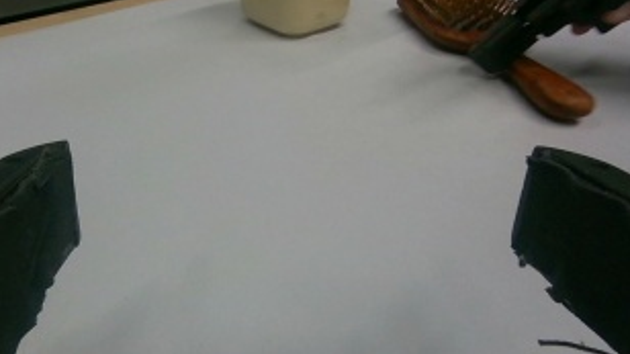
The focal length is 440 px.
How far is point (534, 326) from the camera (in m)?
0.160
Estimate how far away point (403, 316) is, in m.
0.163
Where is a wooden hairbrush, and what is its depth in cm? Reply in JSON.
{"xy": [453, 5], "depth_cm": 38.5}
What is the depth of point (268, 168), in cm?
23.6
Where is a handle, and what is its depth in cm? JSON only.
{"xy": [553, 93], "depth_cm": 27.9}
